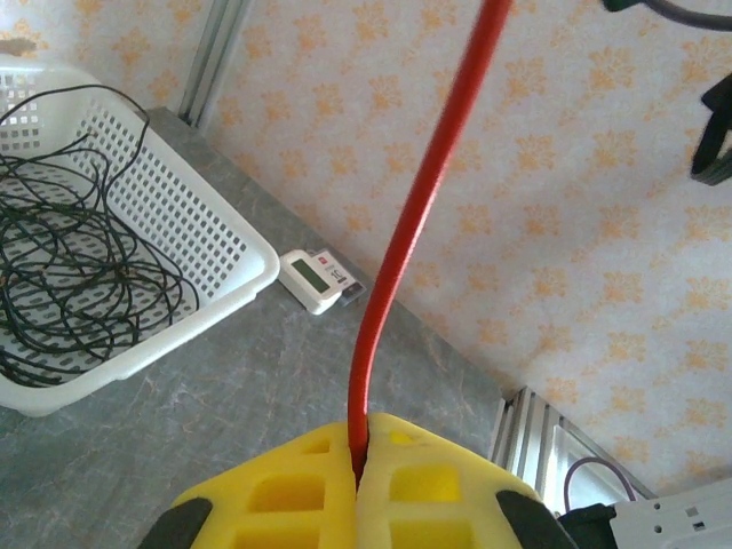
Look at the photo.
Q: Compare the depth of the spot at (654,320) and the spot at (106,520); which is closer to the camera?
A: spot at (106,520)
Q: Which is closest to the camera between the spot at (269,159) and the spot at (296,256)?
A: spot at (296,256)
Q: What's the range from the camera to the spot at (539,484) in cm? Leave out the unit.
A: 59.5
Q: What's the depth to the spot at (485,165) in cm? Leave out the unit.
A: 62.2
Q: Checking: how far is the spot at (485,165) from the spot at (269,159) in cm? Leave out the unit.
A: 36.1
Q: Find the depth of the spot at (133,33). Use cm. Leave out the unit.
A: 58.5
